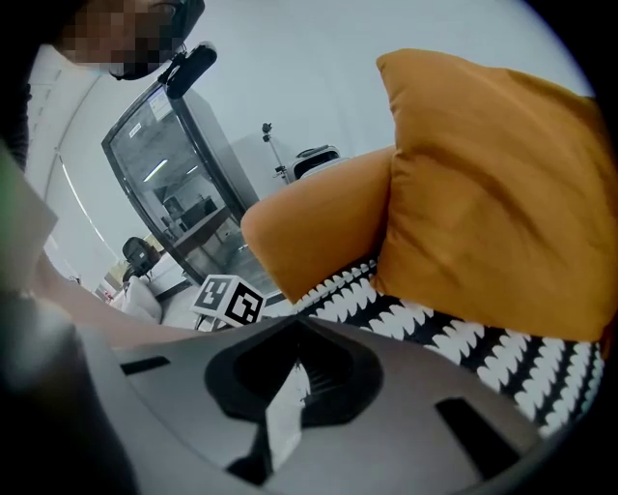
the sofa at x=318, y=218 ↔ the point at x=351, y=143 distance: 98.1 centimetres
the point at x=285, y=121 ↔ the point at x=379, y=272 distance: 104.2 centimetres
farther from camera (the point at x=335, y=304 vs the point at x=285, y=121): the point at x=285, y=121
range to the sofa at x=318, y=218: 19.2 centimetres
the point at x=375, y=117 distance to camera: 60.1 centimetres
camera-to-point at x=385, y=274 distance: 17.8 centimetres
the point at x=351, y=143 distance from viewpoint: 85.3 centimetres
